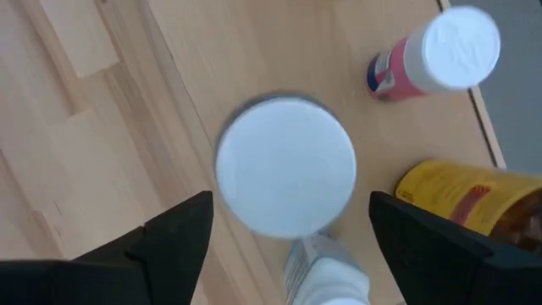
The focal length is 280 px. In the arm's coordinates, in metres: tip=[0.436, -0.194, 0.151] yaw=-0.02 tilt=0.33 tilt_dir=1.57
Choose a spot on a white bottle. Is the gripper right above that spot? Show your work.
White bottle: pixel (326, 280)
Spot straight below the gripper: (295, 200)
Offset right in the image: about 0.021 m
Offset up in the image: about -0.051 m
Image right, in the arm's axes = (cos(yaw), sin(yaw)) = (cos(-0.02), sin(-0.02)) = (1.000, -0.020)
Image up, in the arm's axes = (-sin(yaw), cos(yaw)) = (0.020, 1.000)
Move = offset right * image right + offset up * image up = 0.021 * (1.000, -0.020) + (-0.051) * (0.020, 1.000) = (0.020, -0.051) m
New position = tip + move = (0.436, -0.194) + (0.020, -0.051) = (0.456, -0.245) m
Distance to move = sqrt(0.020^2 + (-0.051)^2) = 0.055 m
Lined up (within 0.02 m)? 0.055 >= 0.02, so no
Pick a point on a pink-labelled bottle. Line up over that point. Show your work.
Pink-labelled bottle: pixel (441, 60)
Spot straight below the gripper: (295, 200)
Offset right in the image: about 0.073 m
Offset up in the image: about 0.063 m
Image right, in the arm's axes = (cos(yaw), sin(yaw)) = (cos(-0.02), sin(-0.02)) = (1.000, -0.020)
Image up, in the arm's axes = (-sin(yaw), cos(yaw)) = (0.020, 1.000)
Move = offset right * image right + offset up * image up = 0.073 * (1.000, -0.020) + 0.063 * (0.020, 1.000) = (0.074, 0.062) m
New position = tip + move = (0.436, -0.194) + (0.074, 0.062) = (0.510, -0.132) m
Distance to move = sqrt(0.074^2 + 0.062^2) = 0.097 m
Lined up before moving (within 0.02 m)? 0.097 >= 0.02, so no
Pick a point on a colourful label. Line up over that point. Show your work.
Colourful label: pixel (390, 85)
Spot straight below the gripper: (295, 200)
Offset right in the image: about 0.066 m
Offset up in the image: about 0.059 m
Image right, in the arm's axes = (cos(yaw), sin(yaw)) = (cos(-0.02), sin(-0.02)) = (1.000, -0.020)
Image up, in the arm's axes = (-sin(yaw), cos(yaw)) = (0.020, 1.000)
Move = offset right * image right + offset up * image up = 0.066 * (1.000, -0.020) + 0.059 * (0.020, 1.000) = (0.067, 0.058) m
New position = tip + move = (0.436, -0.194) + (0.067, 0.058) = (0.503, -0.136) m
Distance to move = sqrt(0.067^2 + 0.058^2) = 0.089 m
Lined up before moving (within 0.02 m)? 0.089 >= 0.02, so no
